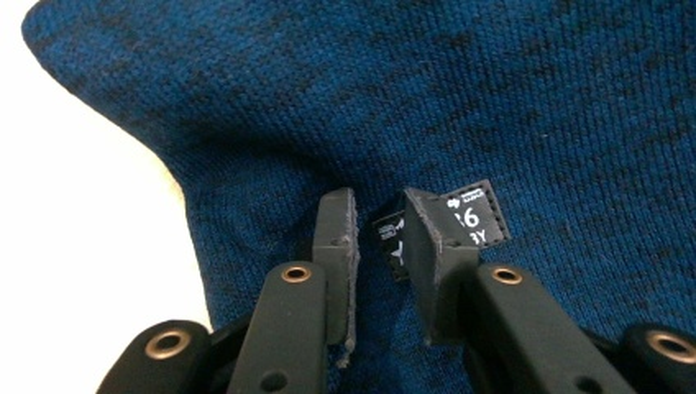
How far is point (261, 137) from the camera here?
0.325ft

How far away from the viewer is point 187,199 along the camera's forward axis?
102 millimetres

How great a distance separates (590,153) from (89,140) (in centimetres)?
16.8

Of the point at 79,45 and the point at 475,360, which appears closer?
the point at 475,360

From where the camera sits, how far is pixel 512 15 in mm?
98

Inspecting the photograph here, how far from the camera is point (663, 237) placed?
0.111 m

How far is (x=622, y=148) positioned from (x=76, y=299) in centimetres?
17.5

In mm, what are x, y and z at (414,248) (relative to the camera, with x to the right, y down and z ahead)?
(17, 13, 92)

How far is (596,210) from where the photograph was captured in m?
0.113

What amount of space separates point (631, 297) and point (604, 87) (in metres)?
0.066

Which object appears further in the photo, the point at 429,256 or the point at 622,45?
the point at 622,45

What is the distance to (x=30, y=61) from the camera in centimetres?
13.2

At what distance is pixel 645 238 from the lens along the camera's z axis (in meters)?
0.111

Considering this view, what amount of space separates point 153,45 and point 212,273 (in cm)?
7.4

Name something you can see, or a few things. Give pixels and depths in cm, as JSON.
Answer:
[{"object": "knit", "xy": [494, 99], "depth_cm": 10.7}, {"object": "small black label", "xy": [478, 215], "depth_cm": 10.9}]

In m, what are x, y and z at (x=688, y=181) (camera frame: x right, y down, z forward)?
(0.105, -0.005, 0.110)

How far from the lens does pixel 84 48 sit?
0.310 feet
